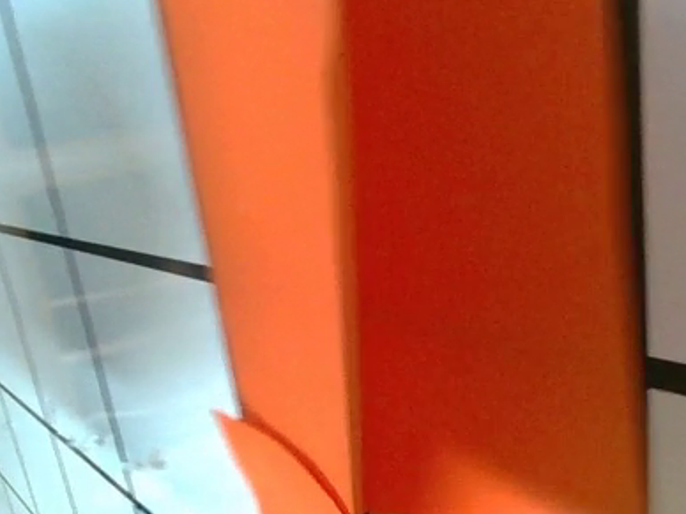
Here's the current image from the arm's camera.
**Does the camera see pixel (520,200) from a shorter distance than pixel (356,295)?
Options: Yes | No**
Yes

**distance camera pixel (11,241)
Options: 29.0 cm | 9.9 cm | 16.9 cm**
29.0 cm

**Which is nearer to the camera, would you say: pixel (579,458) or pixel (253,287)?
Options: pixel (253,287) | pixel (579,458)**
pixel (579,458)

**I'd like the distance from the camera to pixel (372,332).
Options: 4.2 cm | 11.0 cm | 6.8 cm**
11.0 cm

**Give me the range from the camera to pixel (416,264).
Options: 9.9 cm | 16.5 cm**
9.9 cm

